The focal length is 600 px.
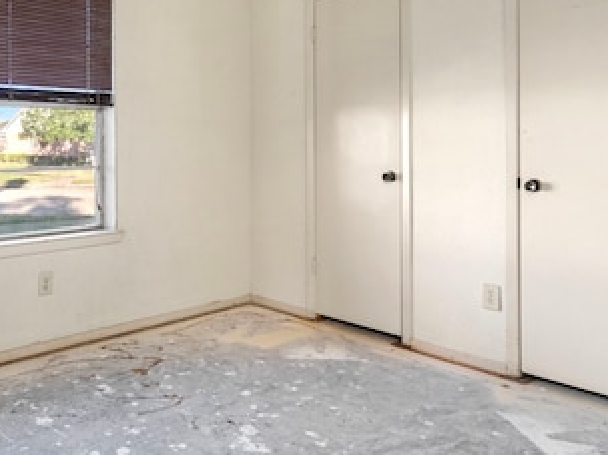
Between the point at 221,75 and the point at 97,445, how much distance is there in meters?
2.54

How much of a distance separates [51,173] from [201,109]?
3.66 feet

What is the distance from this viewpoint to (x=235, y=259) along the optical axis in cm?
430

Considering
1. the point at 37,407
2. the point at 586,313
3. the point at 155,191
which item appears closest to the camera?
the point at 37,407

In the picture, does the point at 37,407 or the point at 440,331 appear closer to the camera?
the point at 37,407

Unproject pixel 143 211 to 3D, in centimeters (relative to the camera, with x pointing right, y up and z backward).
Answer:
(-100, 10, -365)

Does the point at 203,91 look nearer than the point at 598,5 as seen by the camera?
No

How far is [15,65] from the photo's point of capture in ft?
9.53

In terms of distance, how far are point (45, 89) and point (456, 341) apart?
2.58 m

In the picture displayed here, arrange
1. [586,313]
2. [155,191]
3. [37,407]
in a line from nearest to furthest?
[37,407]
[586,313]
[155,191]

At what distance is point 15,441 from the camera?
7.51 feet

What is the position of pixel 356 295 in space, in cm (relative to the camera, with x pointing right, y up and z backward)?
(29, -39, -387)

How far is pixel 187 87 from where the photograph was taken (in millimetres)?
3804

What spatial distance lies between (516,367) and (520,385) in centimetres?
11

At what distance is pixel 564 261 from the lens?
10.1ft

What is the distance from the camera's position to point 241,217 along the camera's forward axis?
4.29 metres

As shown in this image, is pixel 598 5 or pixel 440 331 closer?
pixel 598 5

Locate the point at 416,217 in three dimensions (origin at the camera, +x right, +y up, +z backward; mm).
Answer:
(594, 75, -3529)

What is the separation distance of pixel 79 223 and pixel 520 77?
2.49m

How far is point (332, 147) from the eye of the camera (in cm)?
386

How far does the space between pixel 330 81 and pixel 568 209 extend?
152 centimetres

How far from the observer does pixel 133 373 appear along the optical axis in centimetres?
302

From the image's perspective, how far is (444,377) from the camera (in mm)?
3233
